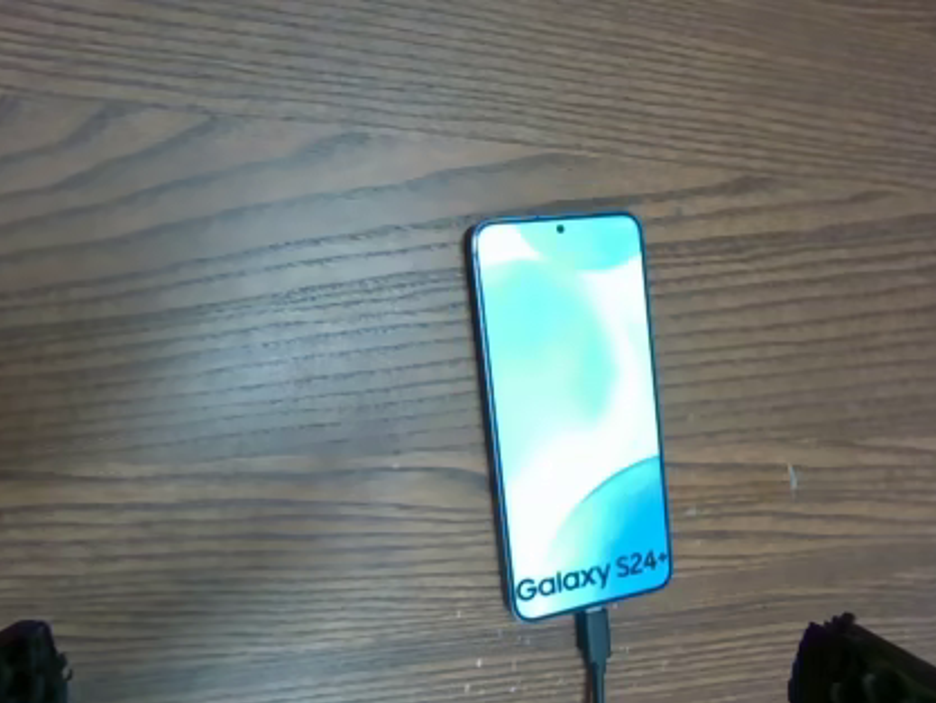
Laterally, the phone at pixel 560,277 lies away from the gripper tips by 0.06 m right.
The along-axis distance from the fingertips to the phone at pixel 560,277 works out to 0.20 m.
